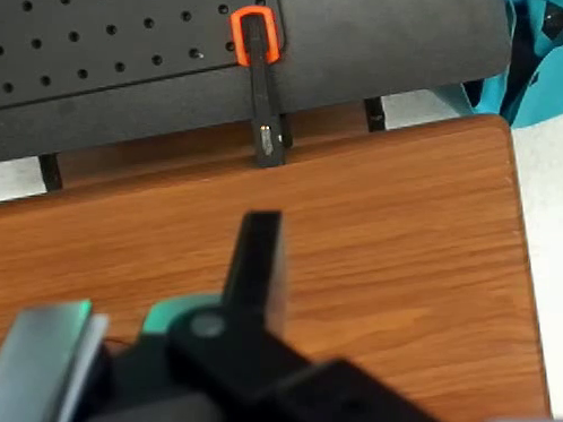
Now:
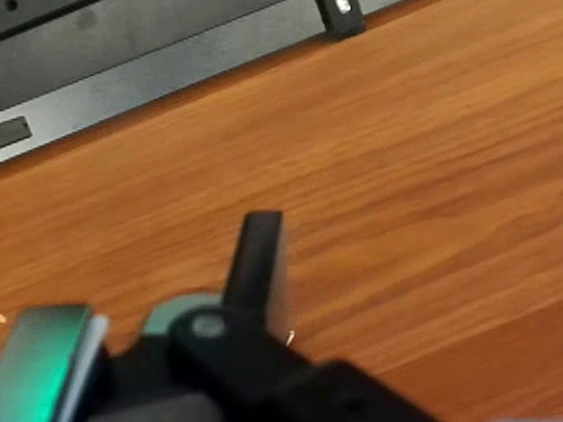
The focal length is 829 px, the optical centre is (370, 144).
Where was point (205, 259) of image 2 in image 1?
[122, 316]
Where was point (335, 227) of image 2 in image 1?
hidden
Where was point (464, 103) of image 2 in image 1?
[351, 235]
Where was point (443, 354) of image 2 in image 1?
out of view
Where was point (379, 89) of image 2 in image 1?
[287, 211]
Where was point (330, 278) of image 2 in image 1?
hidden
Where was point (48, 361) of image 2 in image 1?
on the gripper
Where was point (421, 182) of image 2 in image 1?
[306, 289]
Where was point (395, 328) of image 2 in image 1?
hidden
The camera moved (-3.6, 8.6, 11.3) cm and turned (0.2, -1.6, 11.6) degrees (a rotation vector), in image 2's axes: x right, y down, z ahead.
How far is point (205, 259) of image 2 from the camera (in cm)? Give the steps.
Match in image 1: (122, 316)
Lens distortion: small
Corrected for the turn = (122, 316) rotated by (-0.2, 1.6, -11.6) degrees = (186, 361)
Disparity in y = 361 - 259 = 102 px
Pixels from centre = 361 - 144 = 217 px
Depth = (focal length · move down - pixels from centre · move ahead) / disparity = (829 · 8.6 - 217 · 11.3) / 102 = (7129.4 - 2452.1) / 102 = 4677.3 / 102 = 45.9 cm
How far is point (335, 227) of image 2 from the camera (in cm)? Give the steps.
Match in image 1: hidden, so can't triangulate
Depth ≈ 46.3 cm
